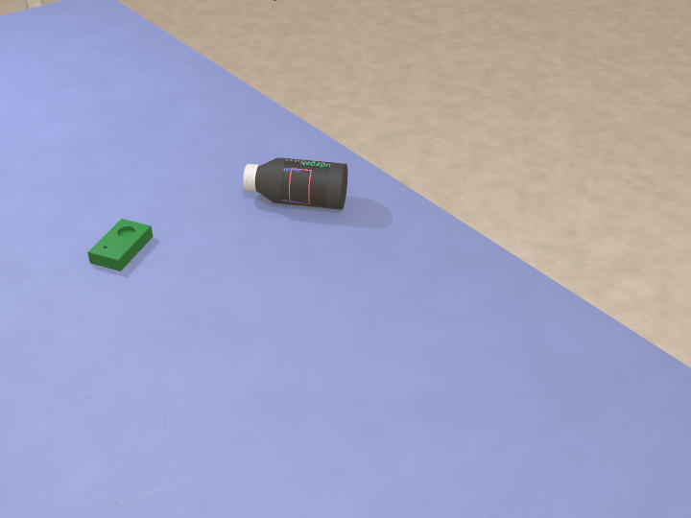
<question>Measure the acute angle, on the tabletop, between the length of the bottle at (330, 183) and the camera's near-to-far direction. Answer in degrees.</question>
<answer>81</answer>
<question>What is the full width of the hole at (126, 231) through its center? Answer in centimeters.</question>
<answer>2</answer>
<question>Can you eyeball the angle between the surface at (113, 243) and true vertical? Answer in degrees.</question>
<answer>90</answer>
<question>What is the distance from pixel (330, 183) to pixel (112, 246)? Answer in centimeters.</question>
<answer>23</answer>
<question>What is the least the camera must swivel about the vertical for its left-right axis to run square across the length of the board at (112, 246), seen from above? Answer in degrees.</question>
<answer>20</answer>
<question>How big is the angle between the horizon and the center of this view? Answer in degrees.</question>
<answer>39</answer>
